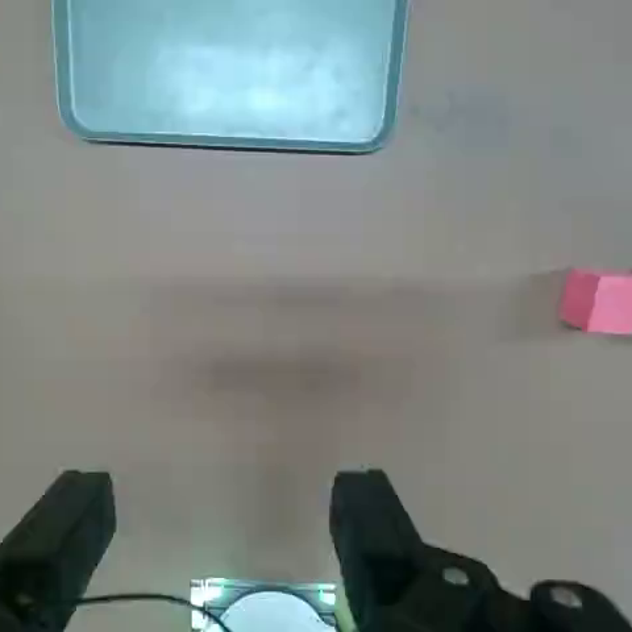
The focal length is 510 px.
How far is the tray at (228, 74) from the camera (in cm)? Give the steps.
Actual size ≈ 35.5 cm
Opposite edges: (55, 77), (400, 77)
Size in the image = 400 − 55 = 345 px
Distance from the camera = focal length × actual size / size in the image = 510 × 35.5 / 345 = 52.5 cm
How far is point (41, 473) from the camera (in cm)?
65.8
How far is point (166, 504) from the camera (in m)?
0.67
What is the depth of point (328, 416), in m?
0.62
